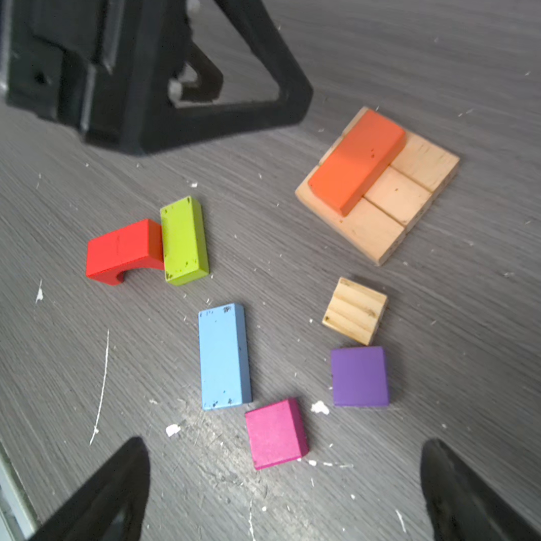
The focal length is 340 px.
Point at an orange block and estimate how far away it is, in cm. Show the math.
Pixel: (374, 140)
Opposite edges: (323, 202), (391, 120)
Size in pixels = √((391 - 323)² + (202 - 120)²) = 107 px
Actual size ≈ 6.3 cm
Depth = focal length · actual size / size in pixels = 340 · 6.3 / 107 = 20.0 cm
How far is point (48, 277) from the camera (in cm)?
32.1
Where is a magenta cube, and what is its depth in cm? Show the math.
Pixel: (277, 433)
Opposite edges: (249, 441), (302, 426)
Size in pixels = √((302 - 249)² + (441 - 426)²) = 55 px
Actual size ≈ 3.2 cm
Depth = focal length · actual size / size in pixels = 340 · 3.2 / 55 = 19.8 cm
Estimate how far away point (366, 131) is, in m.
0.213
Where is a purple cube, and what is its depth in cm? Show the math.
Pixel: (358, 364)
Opposite edges: (332, 379), (386, 375)
Size in pixels = √((386 - 332)² + (379 - 375)²) = 54 px
Actual size ≈ 2.9 cm
Depth = focal length · actual size / size in pixels = 340 · 2.9 / 54 = 18.3 cm
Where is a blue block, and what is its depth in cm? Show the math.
Pixel: (226, 387)
Opposite edges: (200, 358), (247, 354)
Size in pixels = √((247 - 200)² + (358 - 354)²) = 47 px
Actual size ≈ 3.1 cm
Depth = focal length · actual size / size in pixels = 340 · 3.1 / 47 = 22.4 cm
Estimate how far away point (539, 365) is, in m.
0.174
